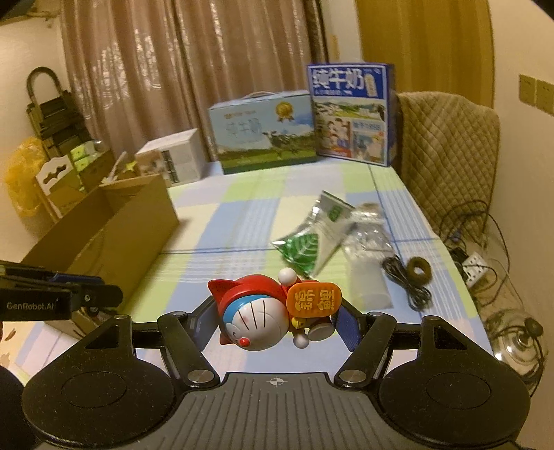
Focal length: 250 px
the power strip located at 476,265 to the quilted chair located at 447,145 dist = 15 inches.
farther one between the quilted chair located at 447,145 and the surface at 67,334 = The quilted chair located at 447,145.
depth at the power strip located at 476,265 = 24 inches.
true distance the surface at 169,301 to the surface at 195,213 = 10 inches.
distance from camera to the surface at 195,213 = 23 inches.
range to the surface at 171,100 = 58 inches.
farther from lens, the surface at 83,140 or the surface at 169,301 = The surface at 83,140.
